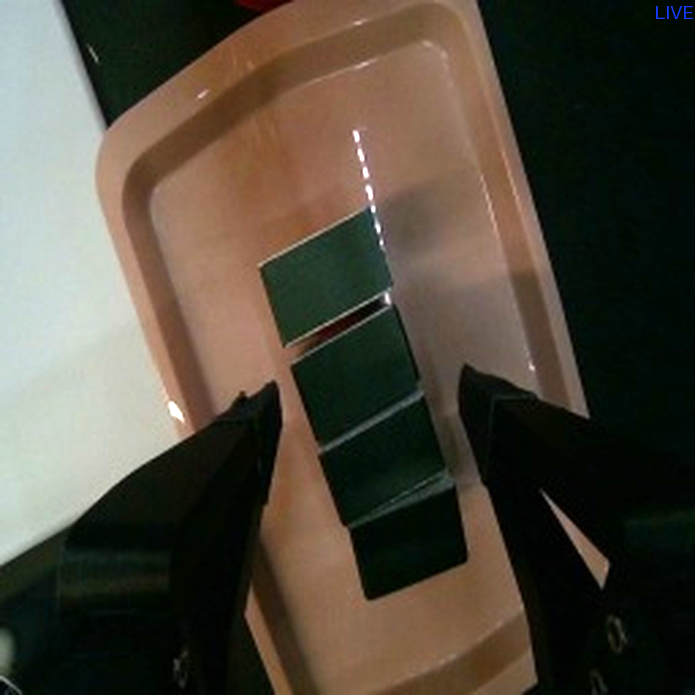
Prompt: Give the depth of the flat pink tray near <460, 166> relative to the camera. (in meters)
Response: approximately 0.177m

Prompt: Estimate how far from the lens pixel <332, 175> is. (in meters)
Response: approximately 0.174m

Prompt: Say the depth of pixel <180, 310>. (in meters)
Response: approximately 0.172m

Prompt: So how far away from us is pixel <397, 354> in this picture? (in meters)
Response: approximately 0.134m

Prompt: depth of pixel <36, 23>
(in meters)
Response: approximately 0.162m

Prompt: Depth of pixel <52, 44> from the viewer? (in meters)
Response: approximately 0.163m

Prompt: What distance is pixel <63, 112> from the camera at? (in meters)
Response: approximately 0.165m

